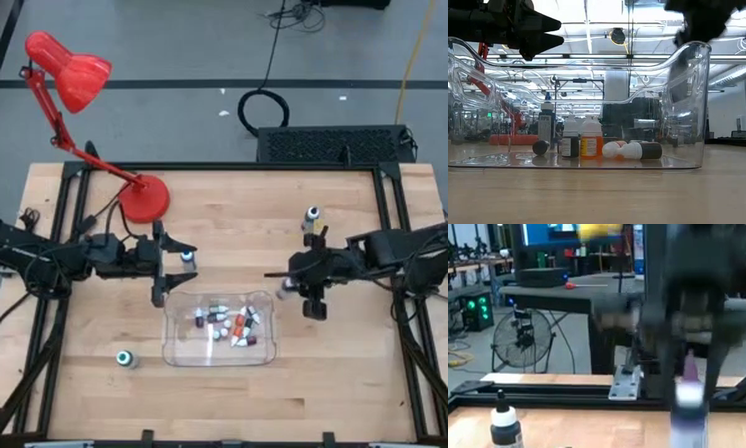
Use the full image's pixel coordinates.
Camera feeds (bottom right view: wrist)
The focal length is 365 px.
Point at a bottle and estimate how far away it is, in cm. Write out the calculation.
Pixel: (688, 438)
Edge pixels: (671, 422), (705, 422)
Apparent size = 705 - 671 = 34 px
Real size ≈ 3.2 cm
Distance = focal length * real size / apparent size = 365 * 3.2 / 34 = 34.4 cm
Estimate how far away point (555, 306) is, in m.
1.08
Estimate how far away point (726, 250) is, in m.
0.28
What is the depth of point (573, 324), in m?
3.51
